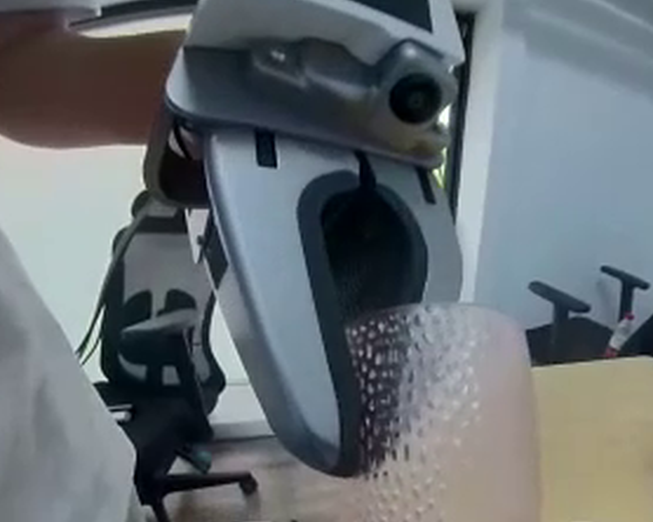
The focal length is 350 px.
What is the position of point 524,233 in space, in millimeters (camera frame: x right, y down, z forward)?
(793, -143, 1326)

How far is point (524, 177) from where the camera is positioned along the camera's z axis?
4.220 ft

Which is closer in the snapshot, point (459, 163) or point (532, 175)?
point (532, 175)

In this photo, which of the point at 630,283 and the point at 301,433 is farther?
the point at 630,283

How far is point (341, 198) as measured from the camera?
0.457 ft

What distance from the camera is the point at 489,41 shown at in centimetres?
124.5

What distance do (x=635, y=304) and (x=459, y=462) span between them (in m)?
1.872

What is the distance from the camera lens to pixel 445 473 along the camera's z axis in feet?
0.288

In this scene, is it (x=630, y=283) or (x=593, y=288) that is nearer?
(x=630, y=283)

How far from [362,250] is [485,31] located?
1568 millimetres

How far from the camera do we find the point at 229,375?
1.671 meters

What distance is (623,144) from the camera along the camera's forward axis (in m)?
1.260

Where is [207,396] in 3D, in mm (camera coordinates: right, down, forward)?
(-397, 414, 1104)

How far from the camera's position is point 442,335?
105 mm

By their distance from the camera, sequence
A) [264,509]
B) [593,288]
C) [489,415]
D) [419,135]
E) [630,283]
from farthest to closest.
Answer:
[593,288]
[630,283]
[264,509]
[419,135]
[489,415]

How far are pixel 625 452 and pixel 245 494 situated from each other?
122.7 cm

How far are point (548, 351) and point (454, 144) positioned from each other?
3.203 feet

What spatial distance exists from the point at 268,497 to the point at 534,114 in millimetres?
1758

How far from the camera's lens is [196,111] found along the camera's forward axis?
122 millimetres

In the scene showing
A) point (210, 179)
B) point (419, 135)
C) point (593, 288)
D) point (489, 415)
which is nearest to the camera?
point (489, 415)

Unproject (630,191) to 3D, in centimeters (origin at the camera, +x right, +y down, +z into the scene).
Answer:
(134.4, -40.7, 129.0)

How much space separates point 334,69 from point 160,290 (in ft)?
4.189

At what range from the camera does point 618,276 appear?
1260 mm
